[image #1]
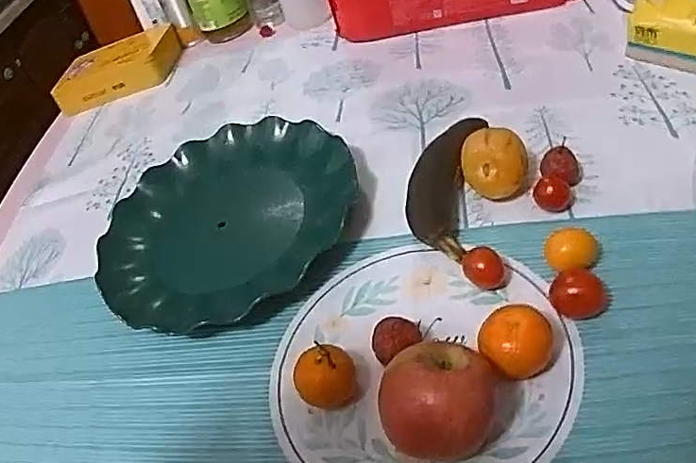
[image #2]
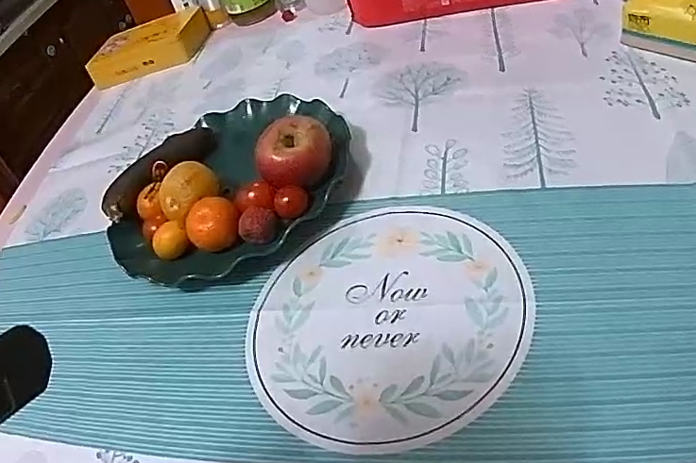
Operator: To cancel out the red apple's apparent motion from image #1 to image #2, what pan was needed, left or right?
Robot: left
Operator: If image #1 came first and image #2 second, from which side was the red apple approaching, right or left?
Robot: right
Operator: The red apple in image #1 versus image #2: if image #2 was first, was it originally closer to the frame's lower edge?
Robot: no
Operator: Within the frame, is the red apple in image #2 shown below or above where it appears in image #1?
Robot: above
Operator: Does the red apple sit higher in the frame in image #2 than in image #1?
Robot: yes
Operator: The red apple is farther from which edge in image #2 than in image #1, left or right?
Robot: right
